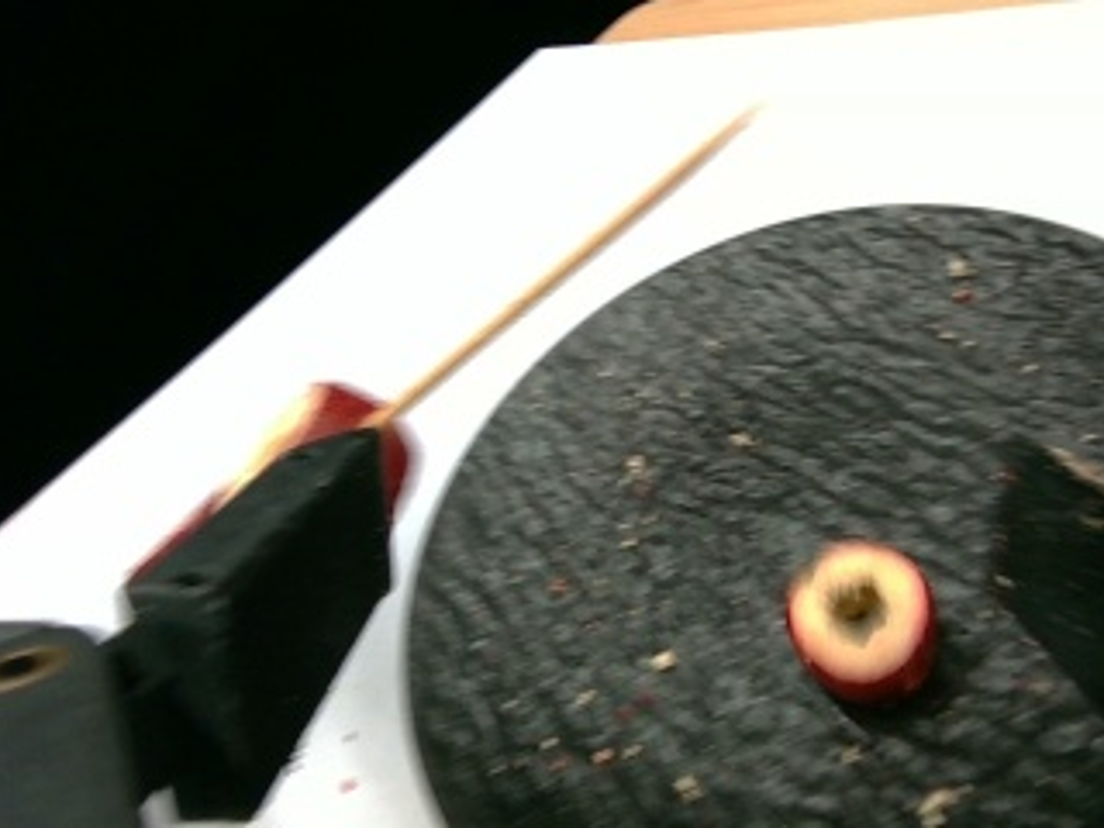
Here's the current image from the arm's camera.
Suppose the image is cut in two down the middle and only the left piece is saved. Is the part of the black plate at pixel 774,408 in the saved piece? no
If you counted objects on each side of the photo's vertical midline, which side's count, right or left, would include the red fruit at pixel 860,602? right
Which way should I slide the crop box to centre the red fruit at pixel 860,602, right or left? right
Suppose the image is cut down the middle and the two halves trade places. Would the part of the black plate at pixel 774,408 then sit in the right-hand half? no
